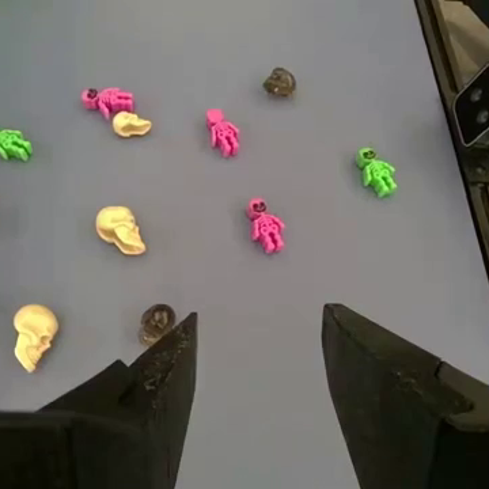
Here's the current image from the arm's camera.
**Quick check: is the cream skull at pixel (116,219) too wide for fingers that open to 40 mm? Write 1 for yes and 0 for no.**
0

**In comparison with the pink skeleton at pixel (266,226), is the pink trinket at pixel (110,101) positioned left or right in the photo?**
Left

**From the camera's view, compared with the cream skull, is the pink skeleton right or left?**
Right

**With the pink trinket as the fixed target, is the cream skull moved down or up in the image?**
Up

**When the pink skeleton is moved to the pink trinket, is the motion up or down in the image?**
Up

